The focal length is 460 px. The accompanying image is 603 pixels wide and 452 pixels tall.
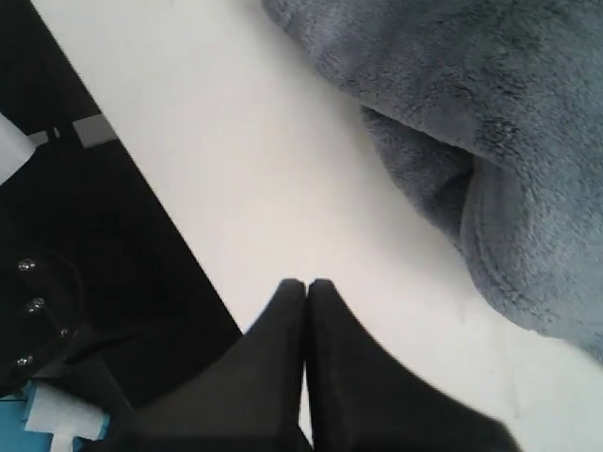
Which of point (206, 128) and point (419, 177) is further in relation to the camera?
point (206, 128)

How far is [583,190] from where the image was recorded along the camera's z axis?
17.1 centimetres

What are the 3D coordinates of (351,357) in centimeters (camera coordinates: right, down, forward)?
(0.9, 2.5, 7.8)

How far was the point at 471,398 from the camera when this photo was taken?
290mm

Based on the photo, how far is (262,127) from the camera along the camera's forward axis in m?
0.293

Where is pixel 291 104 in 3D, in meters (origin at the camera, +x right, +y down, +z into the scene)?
(-0.006, -0.064, 0.288)

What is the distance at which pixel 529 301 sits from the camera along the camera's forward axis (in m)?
0.208

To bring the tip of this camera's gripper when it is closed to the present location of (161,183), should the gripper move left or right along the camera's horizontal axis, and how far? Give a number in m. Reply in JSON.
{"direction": "left", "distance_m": 0.093}

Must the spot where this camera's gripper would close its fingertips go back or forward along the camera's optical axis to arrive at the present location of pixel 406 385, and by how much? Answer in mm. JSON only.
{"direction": "back", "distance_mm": 51}

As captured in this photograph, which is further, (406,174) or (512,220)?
(406,174)

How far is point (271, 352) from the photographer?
0.260 feet

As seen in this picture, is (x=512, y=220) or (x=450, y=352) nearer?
(x=512, y=220)

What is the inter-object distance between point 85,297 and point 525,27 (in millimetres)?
285

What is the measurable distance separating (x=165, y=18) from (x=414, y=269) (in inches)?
8.74

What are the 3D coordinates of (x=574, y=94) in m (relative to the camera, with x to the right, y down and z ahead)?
(0.098, -0.040, 0.168)

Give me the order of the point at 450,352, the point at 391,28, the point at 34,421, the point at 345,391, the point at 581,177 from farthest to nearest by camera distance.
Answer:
the point at 34,421 → the point at 450,352 → the point at 391,28 → the point at 581,177 → the point at 345,391

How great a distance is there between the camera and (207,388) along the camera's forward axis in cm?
6.6

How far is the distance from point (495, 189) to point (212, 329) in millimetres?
331

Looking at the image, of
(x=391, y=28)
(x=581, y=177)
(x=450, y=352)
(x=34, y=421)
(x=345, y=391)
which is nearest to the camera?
(x=345, y=391)

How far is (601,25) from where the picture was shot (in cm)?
16.5

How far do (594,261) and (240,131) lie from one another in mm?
202

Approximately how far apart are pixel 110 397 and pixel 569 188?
40.7cm

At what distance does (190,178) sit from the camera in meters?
0.304

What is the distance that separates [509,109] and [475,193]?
52mm

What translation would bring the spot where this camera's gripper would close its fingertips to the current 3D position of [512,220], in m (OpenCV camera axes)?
(0.083, -0.028, 0.068)

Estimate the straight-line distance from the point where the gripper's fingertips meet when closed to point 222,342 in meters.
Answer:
0.357

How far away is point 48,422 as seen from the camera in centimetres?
37.7
